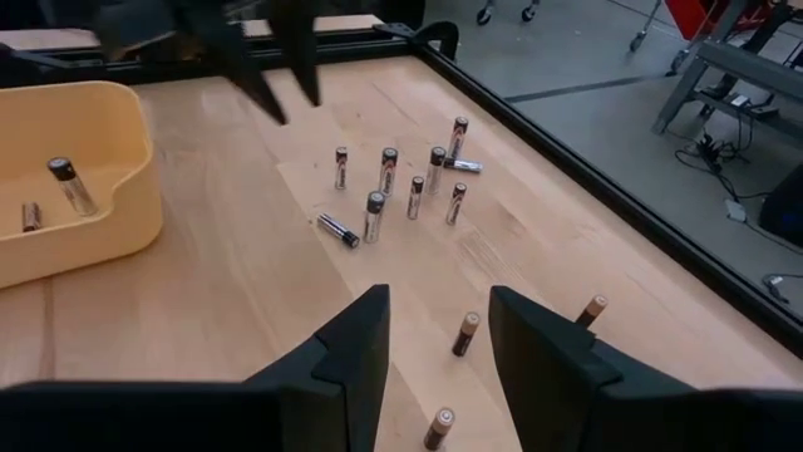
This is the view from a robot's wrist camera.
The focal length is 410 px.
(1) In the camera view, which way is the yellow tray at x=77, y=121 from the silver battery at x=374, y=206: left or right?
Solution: Left
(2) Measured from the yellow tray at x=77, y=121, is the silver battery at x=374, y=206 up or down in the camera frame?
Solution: Down
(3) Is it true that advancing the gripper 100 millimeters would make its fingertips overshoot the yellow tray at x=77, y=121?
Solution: No
